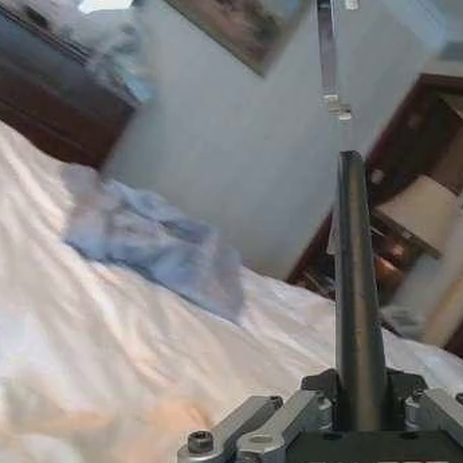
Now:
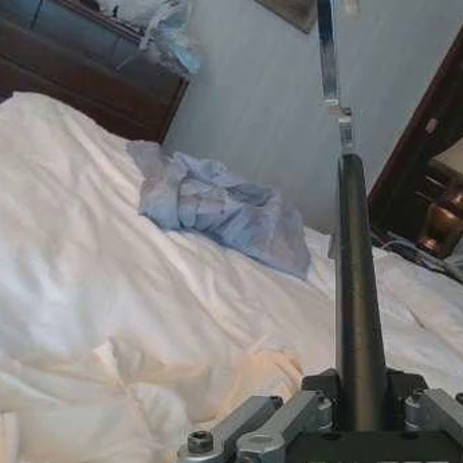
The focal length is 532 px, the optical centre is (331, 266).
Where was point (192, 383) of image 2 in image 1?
[94, 435]
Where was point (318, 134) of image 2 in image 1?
[265, 175]
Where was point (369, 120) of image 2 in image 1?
[317, 166]
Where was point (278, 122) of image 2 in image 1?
[225, 160]
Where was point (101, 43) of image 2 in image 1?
[47, 62]
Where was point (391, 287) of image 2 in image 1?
[325, 335]
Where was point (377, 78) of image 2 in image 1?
[327, 127]
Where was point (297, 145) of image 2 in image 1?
[243, 184]
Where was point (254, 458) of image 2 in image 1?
on the gripper
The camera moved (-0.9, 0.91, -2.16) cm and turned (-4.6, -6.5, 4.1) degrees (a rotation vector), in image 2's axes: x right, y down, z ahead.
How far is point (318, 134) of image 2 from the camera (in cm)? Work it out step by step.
In image 1: (265, 175)
Lens distortion: small
Corrected for the turn = (265, 175) rotated by (4.6, 6.5, -4.1) degrees = (317, 134)
Parallax in x = 317 − 318 = -1 px, too small to triangulate
Depth ≈ 357.9 cm
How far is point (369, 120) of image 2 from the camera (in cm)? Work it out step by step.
In image 1: (317, 166)
Lens distortion: small
Corrected for the turn = (317, 166) rotated by (4.6, 6.5, -4.1) degrees = (369, 120)
Parallax in x = 369 − 369 = 0 px, too small to triangulate
Depth ≈ 366.8 cm
